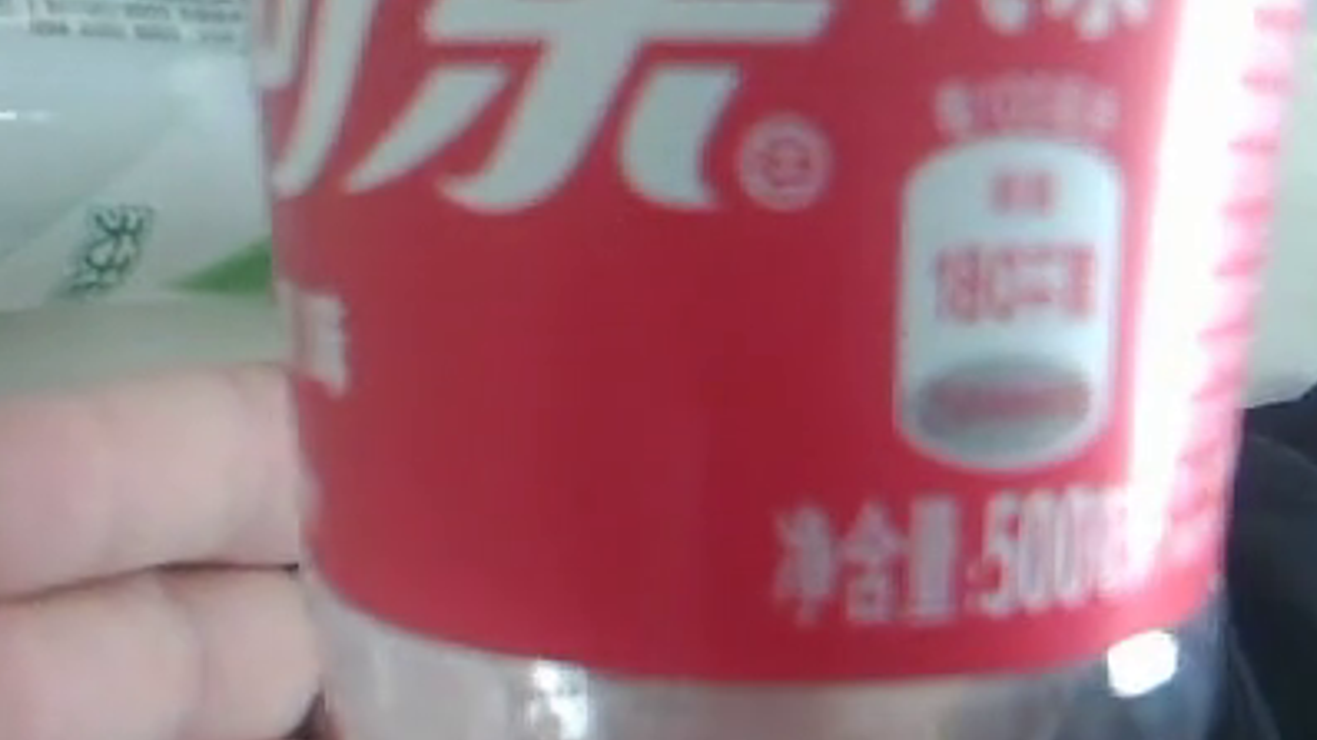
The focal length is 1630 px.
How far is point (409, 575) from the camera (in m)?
0.072
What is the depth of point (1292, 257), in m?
0.500
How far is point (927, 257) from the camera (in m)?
0.064
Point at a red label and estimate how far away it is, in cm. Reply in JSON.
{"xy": [774, 150], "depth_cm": 6.2}
